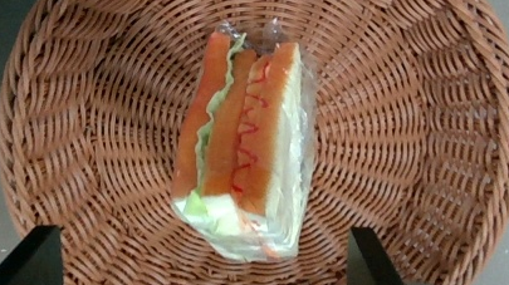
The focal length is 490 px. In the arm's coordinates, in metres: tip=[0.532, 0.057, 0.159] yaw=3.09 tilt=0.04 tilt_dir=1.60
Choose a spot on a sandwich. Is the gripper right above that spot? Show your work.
Sandwich: pixel (244, 148)
Going straight down, the gripper lands at: (213, 198)
Gap right in the image ≈ 0.012 m
Gap up in the image ≈ 0.013 m
Image right, in the arm's axes = (cos(yaw), sin(yaw)) = (cos(3.09), sin(3.09)) = (-0.999, 0.052)
Image up, in the arm's axes = (-sin(yaw), cos(yaw)) = (-0.052, -0.999)
Move = gap right × image right + gap up × image up = 0.012 × (-0.999, 0.052) + 0.013 × (-0.052, -0.999) = (-0.013, -0.012) m
Goal = tip + move = (0.532, 0.057) + (-0.013, -0.012) = (0.519, 0.045) m
Length of the move = √((-0.013)² + (-0.012)²) = 0.018 m
Lined up (within 0.02 m)? 0.018 < 0.02, so yes
